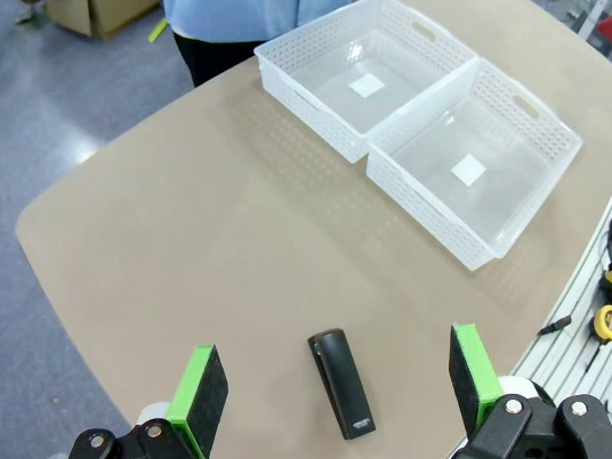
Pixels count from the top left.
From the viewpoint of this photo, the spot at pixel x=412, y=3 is 76 centimetres away.
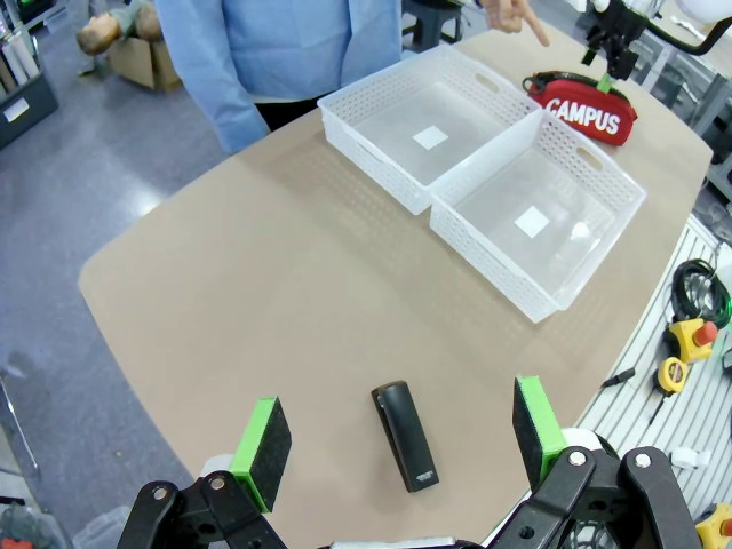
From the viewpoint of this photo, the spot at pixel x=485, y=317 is 50 centimetres away.
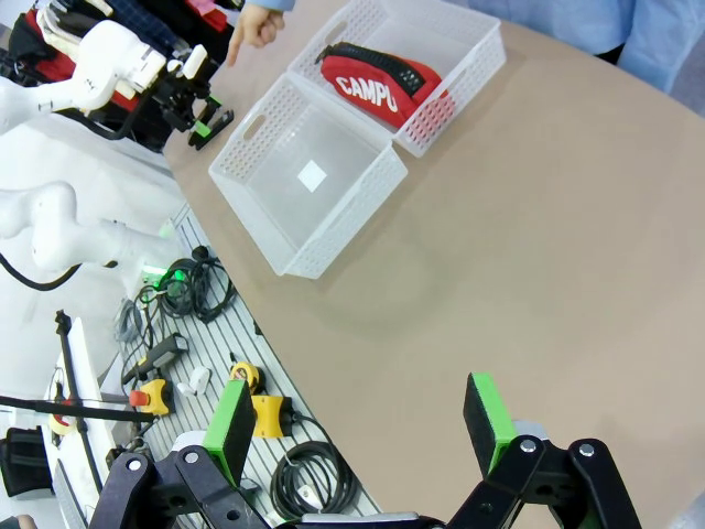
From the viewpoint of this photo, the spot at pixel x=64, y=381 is 106 centimetres away.
